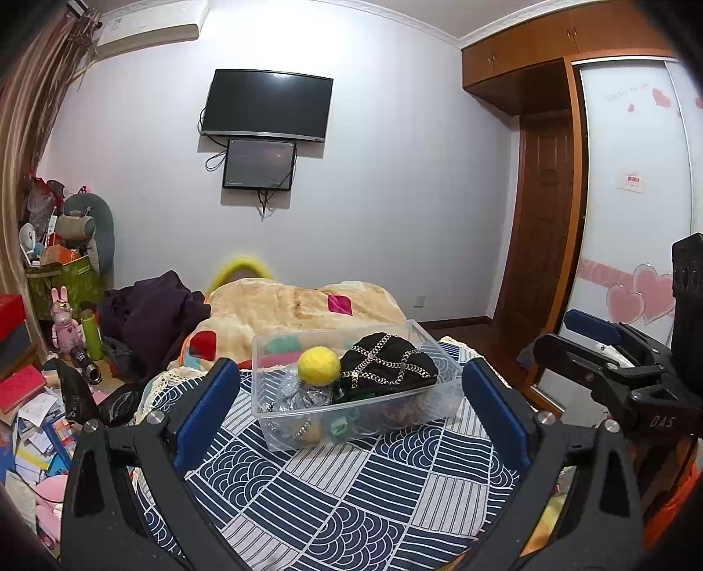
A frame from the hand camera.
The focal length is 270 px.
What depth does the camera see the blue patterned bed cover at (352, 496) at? about 21.4cm
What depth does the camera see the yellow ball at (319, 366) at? about 28.4cm
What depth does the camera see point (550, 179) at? about 165.3cm
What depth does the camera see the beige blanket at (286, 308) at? about 83.7cm
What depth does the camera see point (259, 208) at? about 149.4cm
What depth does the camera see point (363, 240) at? about 177.9cm
